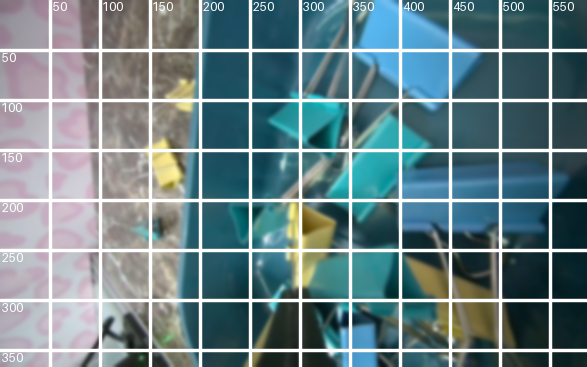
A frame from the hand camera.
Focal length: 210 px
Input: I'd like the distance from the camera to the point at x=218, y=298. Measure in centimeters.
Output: 15.1cm
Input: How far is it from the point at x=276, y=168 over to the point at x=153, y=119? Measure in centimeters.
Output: 21.0cm
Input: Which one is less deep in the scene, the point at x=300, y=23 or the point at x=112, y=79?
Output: the point at x=300, y=23
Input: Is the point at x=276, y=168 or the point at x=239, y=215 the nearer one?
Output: the point at x=239, y=215
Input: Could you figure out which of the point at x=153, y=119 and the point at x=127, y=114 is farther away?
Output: the point at x=127, y=114
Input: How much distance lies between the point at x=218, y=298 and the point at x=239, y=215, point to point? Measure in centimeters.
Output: 7.1cm
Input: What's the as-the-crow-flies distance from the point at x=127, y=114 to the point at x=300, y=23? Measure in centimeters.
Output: 31.2cm
